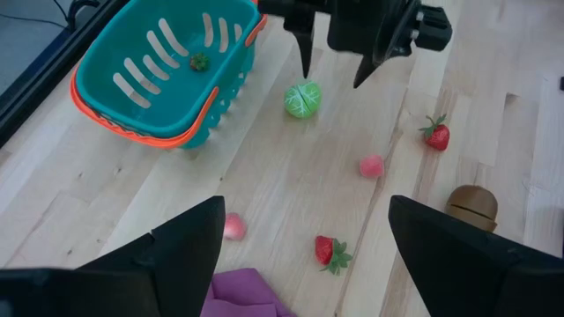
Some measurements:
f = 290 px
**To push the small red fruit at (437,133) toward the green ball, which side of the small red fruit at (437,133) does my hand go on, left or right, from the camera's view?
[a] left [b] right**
b

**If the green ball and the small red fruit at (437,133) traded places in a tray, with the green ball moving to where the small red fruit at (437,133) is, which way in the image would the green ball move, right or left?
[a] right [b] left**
a

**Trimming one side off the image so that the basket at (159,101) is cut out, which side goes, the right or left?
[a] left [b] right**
a

